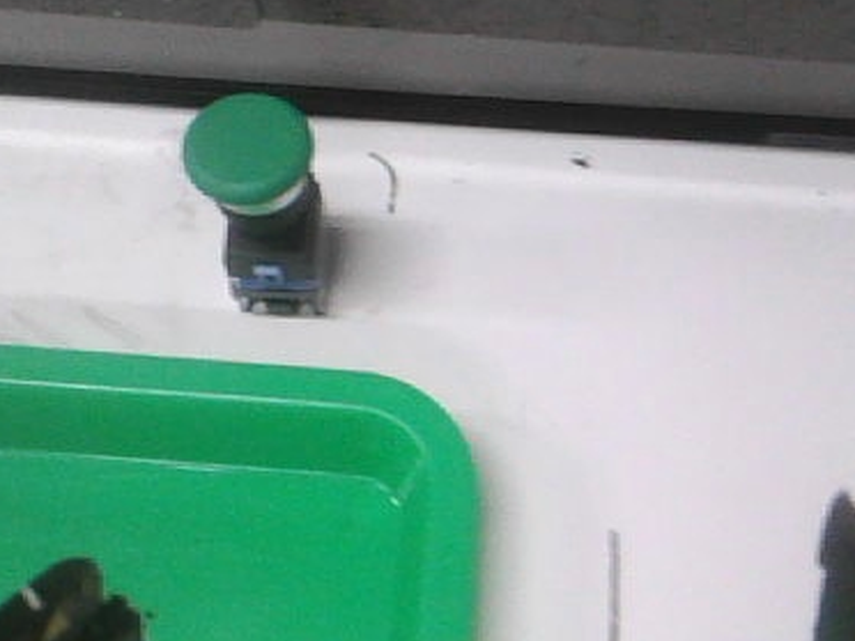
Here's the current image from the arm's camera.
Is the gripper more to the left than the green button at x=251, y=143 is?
no
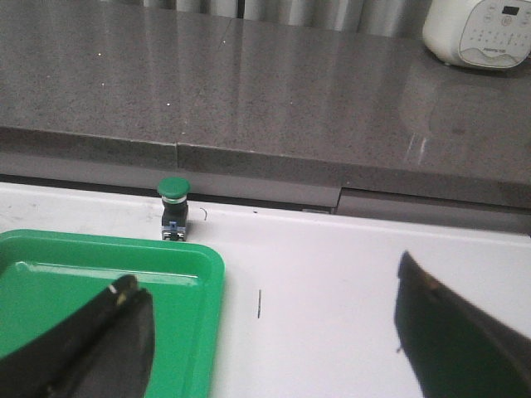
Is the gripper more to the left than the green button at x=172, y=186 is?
no
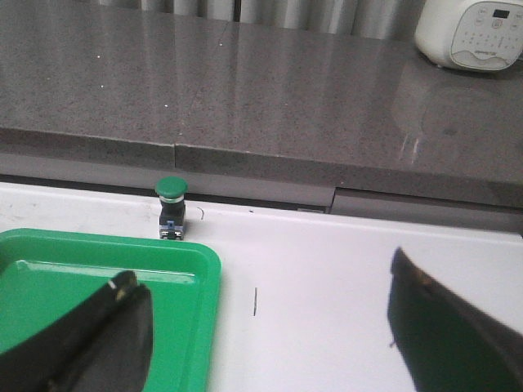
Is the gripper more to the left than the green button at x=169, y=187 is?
no
